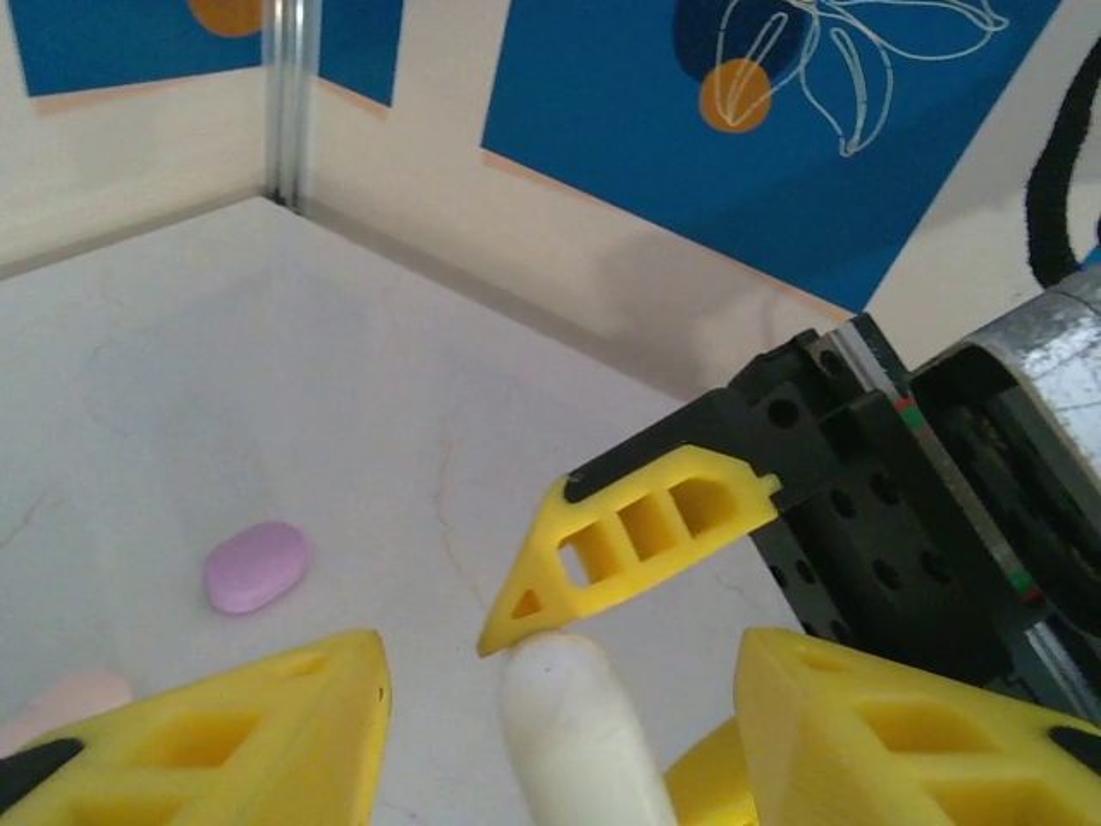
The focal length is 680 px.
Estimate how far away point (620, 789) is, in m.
0.103
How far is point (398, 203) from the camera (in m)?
0.783
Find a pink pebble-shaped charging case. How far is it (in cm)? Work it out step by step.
Position in the image: (258, 563)
Endpoints: (237, 533), (273, 597)
Size in the image = sqrt((273 - 237)^2 + (597 - 533)^2) = 73 px
Physical size ≈ 4.4 cm
Distance from the camera = focal length * physical size / size in the image = 680 * 4.4 / 73 = 41.0 cm
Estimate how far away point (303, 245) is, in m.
0.709
